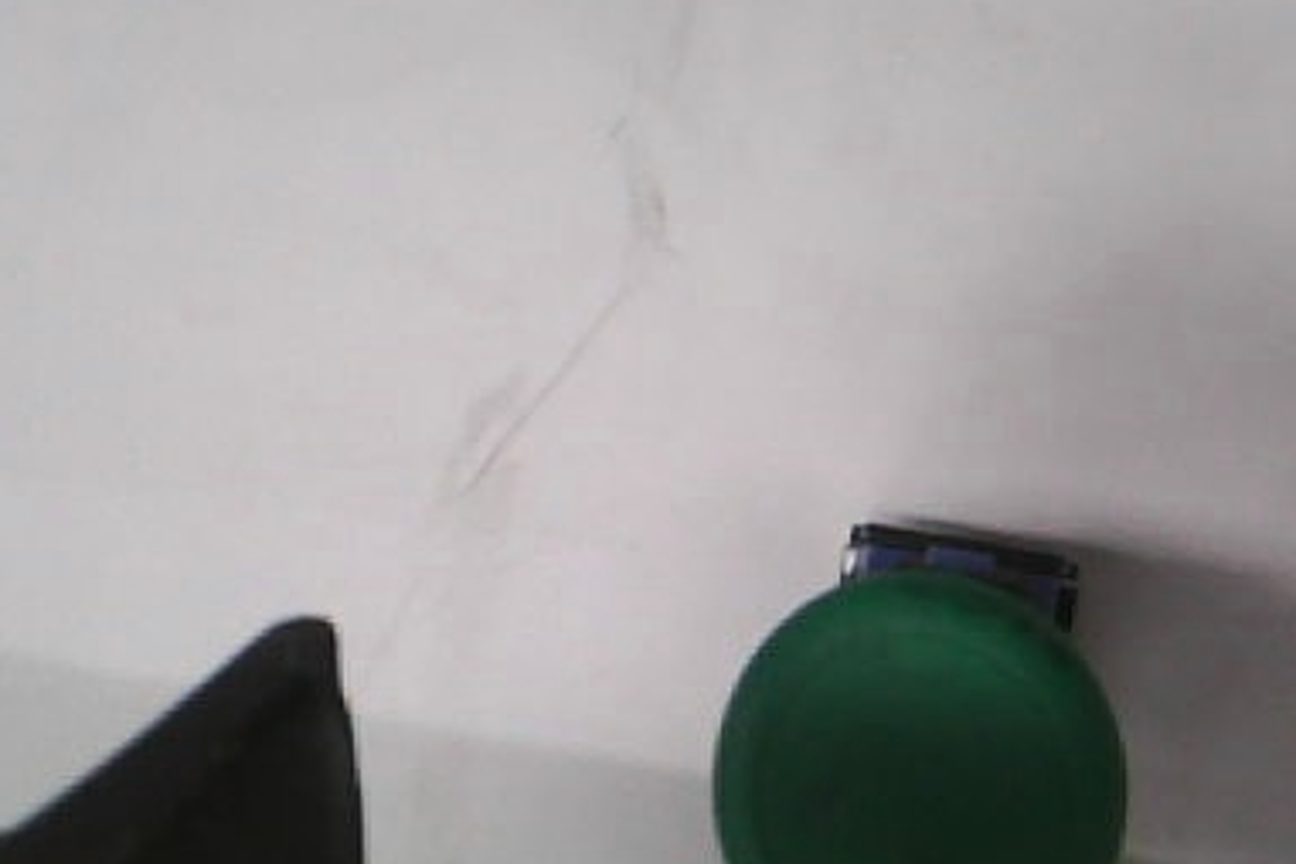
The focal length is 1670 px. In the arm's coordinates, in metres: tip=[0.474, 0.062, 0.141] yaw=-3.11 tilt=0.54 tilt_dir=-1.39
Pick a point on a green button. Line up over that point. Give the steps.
Green button: pixel (920, 773)
Spot straight below the gripper: (901, 684)
Gap right in the picture ≈ 0.002 m
Gap up in the picture ≈ -0.008 m
Picture right, in the arm's axes = (cos(yaw), sin(yaw)) = (cos(-3.11), sin(-3.11)) = (-1.000, -0.032)
Picture up, in the arm's axes = (-sin(yaw), cos(yaw)) = (0.032, -1.000)
Move = gap right · picture right + gap up · picture up = 0.002 · (-1.000, -0.032) + (-0.008) · (0.032, -1.000) = (-0.002, 0.008) m
New position = tip + move = (0.474, 0.062) + (-0.002, 0.008) = (0.472, 0.070) m
Distance to move = √((-0.002)² + 0.008²) = 0.008 m
Lined up before the move (within 0.02 m)? 0.008 < 0.02, so yes
